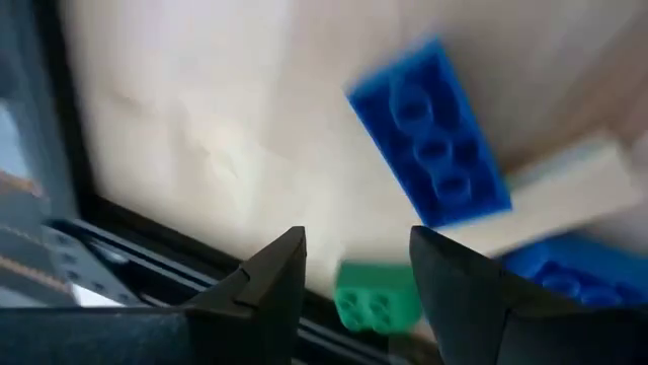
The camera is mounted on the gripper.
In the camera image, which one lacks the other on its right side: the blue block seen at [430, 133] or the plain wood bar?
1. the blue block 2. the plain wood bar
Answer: 2. the plain wood bar
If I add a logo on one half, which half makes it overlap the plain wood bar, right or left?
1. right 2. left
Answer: 1. right
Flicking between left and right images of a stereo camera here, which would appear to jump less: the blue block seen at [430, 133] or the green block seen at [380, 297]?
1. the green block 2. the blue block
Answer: 1. the green block
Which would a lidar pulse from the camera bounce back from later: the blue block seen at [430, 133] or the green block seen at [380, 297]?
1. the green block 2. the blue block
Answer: 1. the green block
